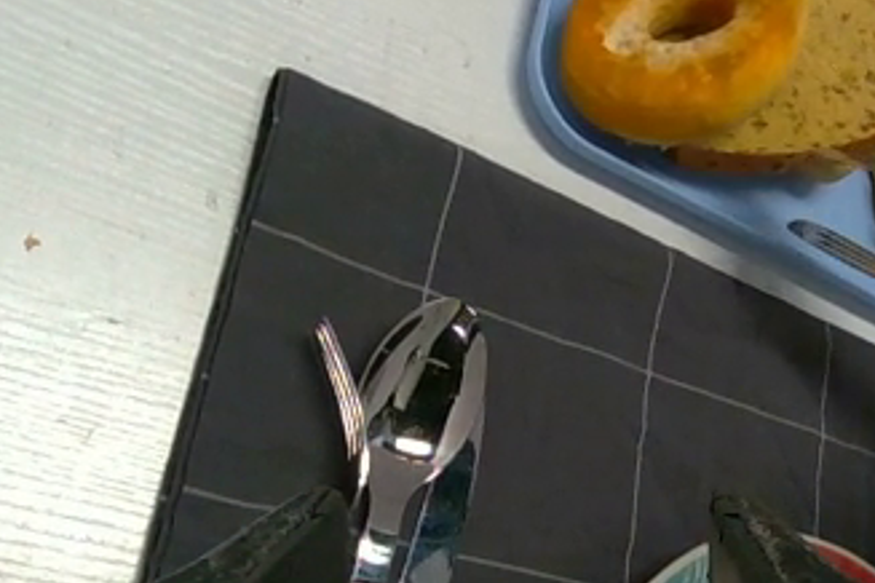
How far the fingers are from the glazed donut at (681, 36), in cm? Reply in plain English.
Something like 31.3 cm.
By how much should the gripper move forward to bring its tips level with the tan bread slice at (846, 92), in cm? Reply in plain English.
I'd say 29.7 cm.
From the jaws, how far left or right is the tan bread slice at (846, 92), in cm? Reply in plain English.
12.3 cm to the right or so.
